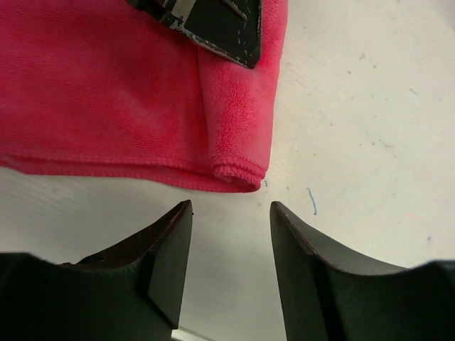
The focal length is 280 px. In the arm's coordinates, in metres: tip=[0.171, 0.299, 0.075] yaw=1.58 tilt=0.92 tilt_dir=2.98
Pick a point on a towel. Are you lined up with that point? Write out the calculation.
Towel: at (109, 95)
Spot straight below the gripper: (213, 200)
Offset right in the image ≈ -0.070 m
Offset up in the image ≈ 0.070 m
Image right, in the arm's axes = (cos(yaw), sin(yaw)) = (cos(1.58), sin(1.58)) = (-0.009, 1.000)
Image up, in the arm's axes = (-sin(yaw), cos(yaw)) = (-1.000, -0.009)
Move = offset right × image right + offset up × image up = -0.070 × (-0.009, 1.000) + 0.070 × (-1.000, -0.009) = (-0.069, -0.071) m
Target = tip + move = (0.171, 0.299) + (-0.069, -0.071) = (0.102, 0.228) m
Distance to move = √((-0.069)² + (-0.071)²) = 0.099 m
Lined up (within 0.02 m)? 0.099 ≥ 0.02, so no
